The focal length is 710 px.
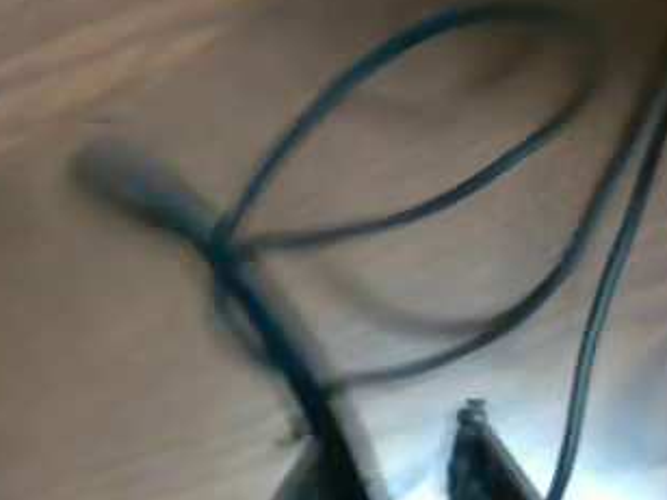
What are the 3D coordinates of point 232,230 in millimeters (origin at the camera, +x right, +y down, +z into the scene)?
(-40, -8, 291)

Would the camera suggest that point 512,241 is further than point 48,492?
No

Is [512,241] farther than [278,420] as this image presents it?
No

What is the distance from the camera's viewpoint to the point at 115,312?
0.304m

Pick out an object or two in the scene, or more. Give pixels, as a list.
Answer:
- tangled black cable (260, 310)

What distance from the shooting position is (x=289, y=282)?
0.286m

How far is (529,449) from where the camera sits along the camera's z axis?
0.866ft

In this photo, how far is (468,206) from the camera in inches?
10.53

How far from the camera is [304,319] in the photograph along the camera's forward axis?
0.284 meters

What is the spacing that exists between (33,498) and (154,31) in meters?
0.208

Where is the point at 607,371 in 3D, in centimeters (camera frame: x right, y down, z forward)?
(10.2, 4.5, 25.6)

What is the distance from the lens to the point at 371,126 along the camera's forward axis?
0.905 feet

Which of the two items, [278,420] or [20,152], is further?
[20,152]

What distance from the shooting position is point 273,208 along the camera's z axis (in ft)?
0.940

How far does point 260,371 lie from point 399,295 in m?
0.065

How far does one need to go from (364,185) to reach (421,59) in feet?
0.176

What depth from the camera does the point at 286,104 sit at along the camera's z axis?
284 millimetres

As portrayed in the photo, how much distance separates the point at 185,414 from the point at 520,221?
15.8cm
